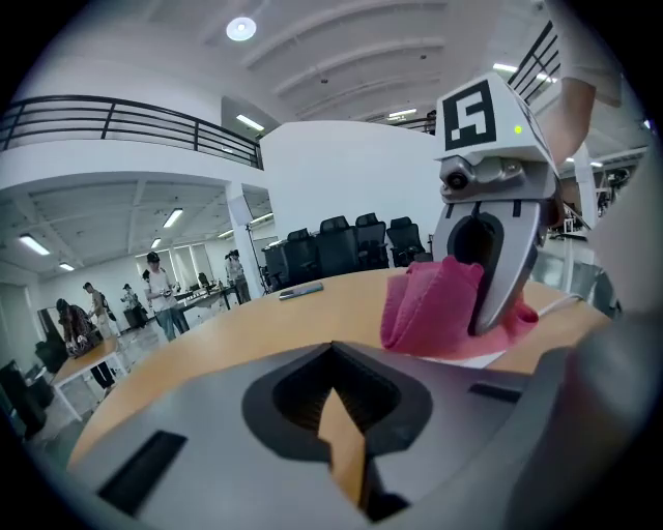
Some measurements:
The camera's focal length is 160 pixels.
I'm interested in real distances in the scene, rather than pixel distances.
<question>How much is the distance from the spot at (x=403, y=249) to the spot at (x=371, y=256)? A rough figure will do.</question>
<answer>53 cm</answer>
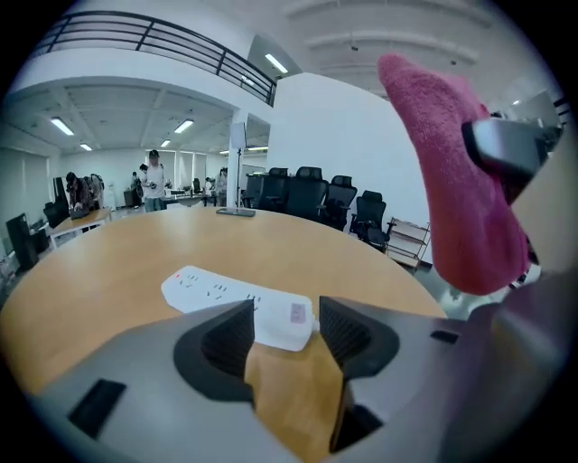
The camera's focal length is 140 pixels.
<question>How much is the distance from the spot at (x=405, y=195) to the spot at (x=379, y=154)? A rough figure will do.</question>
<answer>89 cm</answer>
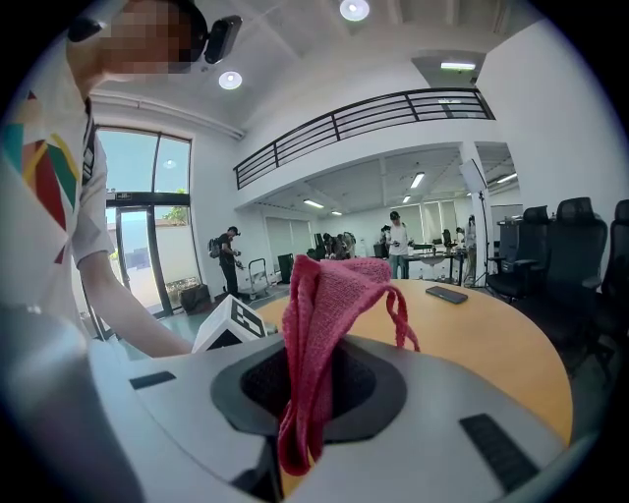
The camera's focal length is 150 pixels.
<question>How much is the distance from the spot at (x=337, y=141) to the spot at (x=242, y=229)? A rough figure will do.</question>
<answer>296 cm</answer>
